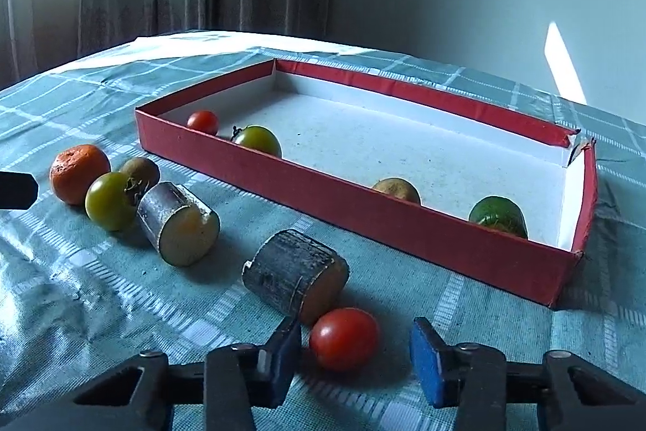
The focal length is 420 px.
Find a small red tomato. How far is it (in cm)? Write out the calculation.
Position in the image: (344, 338)
Edge pixels: (344, 307), (344, 373)
Apparent span = 373 - 307 = 66 px
Actual span ~ 2.5 cm
Depth = focal length * actual span / apparent span = 420 * 2.5 / 66 = 15.9 cm
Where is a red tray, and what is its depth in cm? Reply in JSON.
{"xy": [504, 259], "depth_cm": 19.1}
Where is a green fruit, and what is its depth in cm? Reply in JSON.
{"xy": [498, 216], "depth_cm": 20.8}
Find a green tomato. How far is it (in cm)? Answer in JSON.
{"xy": [260, 140], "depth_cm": 24.8}
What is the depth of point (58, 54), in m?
0.747
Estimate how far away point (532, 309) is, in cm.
19.4
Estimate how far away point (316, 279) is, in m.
0.159
